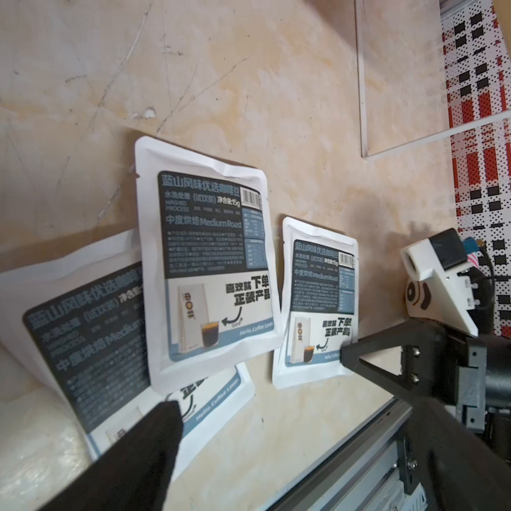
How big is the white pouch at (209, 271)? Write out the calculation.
True span ≈ 12.2 cm
Endpoints: (201, 155), (216, 372)
Apparent span = sqrt((216 - 201)^2 + (372 - 155)^2) = 218 px
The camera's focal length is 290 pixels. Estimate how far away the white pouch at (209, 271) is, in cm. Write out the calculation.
Depth = focal length * true span / apparent span = 290 * 12.2 / 218 = 16.2 cm
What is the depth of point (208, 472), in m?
0.178
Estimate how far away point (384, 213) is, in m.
0.374
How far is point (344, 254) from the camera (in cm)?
27.9
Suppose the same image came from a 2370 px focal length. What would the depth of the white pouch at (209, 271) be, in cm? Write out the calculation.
Depth = focal length * true span / apparent span = 2370 * 12.2 / 218 = 132.6 cm
